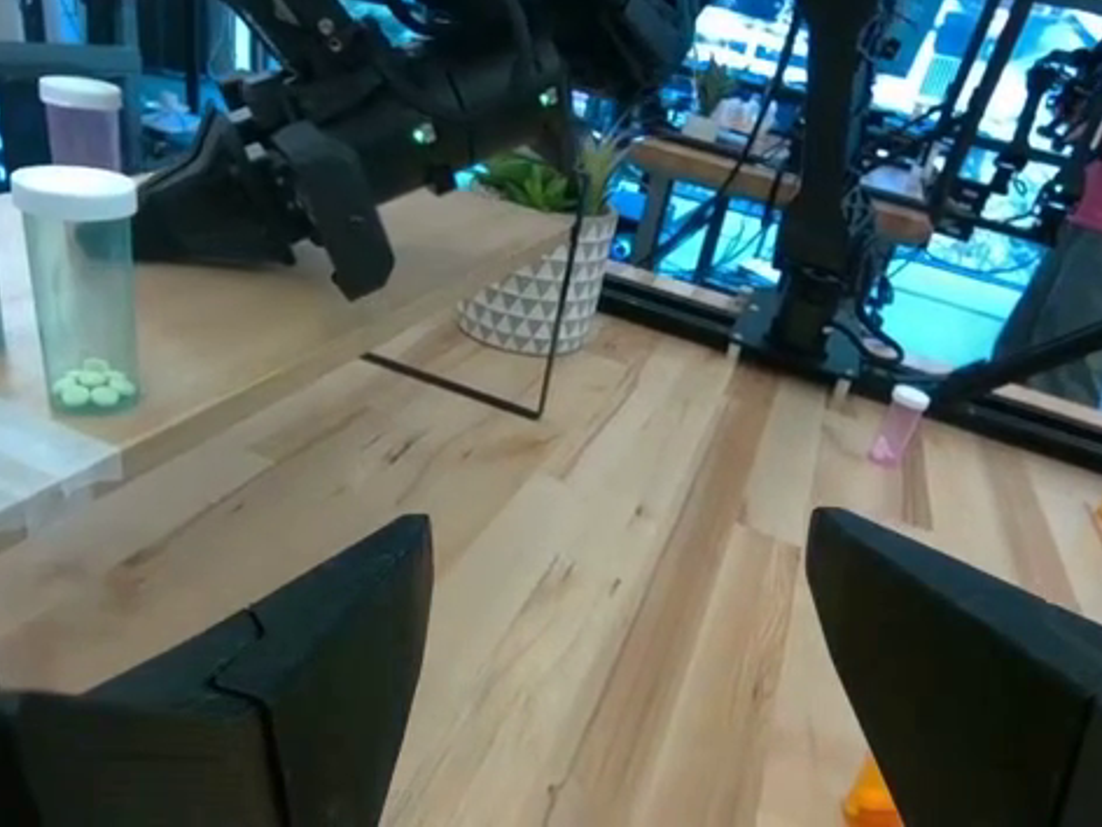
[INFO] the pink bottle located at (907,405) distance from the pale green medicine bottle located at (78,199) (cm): 57.5
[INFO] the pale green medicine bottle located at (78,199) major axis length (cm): 6.5
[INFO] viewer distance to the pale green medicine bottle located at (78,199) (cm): 18.2
